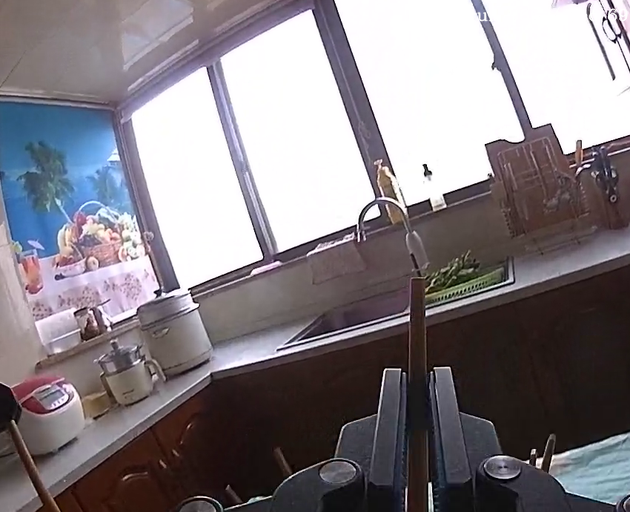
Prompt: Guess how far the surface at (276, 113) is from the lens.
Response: 2.00 m

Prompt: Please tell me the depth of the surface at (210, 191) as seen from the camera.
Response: 2.20 m

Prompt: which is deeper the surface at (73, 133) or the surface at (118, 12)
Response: the surface at (73, 133)

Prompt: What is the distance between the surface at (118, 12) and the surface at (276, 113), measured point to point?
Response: 0.86 m

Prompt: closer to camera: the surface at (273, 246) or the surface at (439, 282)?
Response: the surface at (439, 282)

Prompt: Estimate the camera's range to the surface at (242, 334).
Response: 2.04 m

